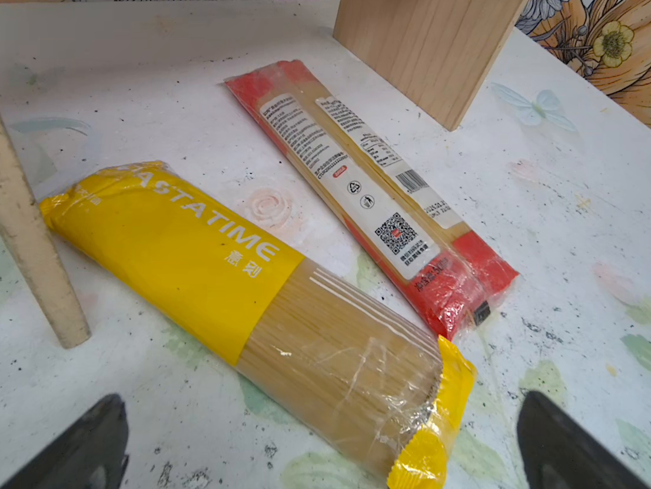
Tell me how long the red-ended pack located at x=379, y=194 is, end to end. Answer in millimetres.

281 millimetres

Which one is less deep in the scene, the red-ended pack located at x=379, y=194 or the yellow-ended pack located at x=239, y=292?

the yellow-ended pack

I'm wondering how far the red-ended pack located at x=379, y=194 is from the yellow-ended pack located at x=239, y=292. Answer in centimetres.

13 centimetres

